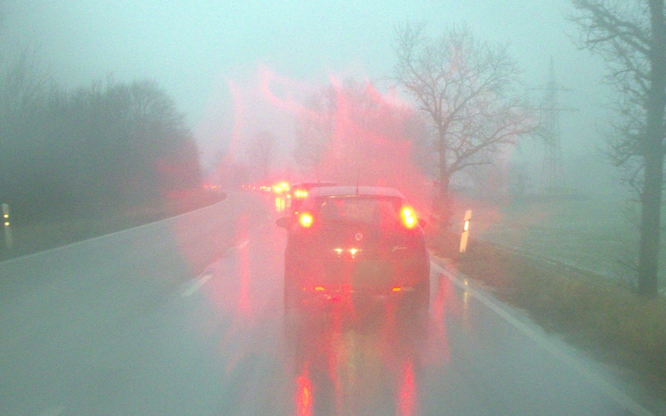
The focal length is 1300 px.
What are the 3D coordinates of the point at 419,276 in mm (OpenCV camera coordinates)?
(918, 723, 13789)

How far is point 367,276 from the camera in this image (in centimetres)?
1379

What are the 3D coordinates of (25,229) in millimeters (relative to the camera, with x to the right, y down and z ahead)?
(-6335, 434, 26854)

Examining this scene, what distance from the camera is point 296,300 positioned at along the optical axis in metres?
13.8

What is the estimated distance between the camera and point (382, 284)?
45.2 ft

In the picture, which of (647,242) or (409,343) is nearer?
(409,343)

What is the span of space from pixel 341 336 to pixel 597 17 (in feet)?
51.0

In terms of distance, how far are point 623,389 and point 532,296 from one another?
21.3 ft

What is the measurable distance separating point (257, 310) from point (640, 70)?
63.3 feet

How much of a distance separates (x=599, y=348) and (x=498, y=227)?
14.6m

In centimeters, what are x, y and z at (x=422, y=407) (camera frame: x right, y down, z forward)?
(94, 210, 1371)

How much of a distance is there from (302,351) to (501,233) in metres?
13.5

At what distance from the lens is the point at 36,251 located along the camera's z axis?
26854mm

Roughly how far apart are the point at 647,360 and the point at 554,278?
7610mm

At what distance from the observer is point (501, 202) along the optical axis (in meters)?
26.8

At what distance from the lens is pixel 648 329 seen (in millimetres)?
12111

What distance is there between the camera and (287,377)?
13661 mm

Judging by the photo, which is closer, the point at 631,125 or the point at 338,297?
the point at 338,297

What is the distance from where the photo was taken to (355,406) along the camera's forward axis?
1370 cm

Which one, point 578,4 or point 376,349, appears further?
point 578,4

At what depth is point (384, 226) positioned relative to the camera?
13.8 metres
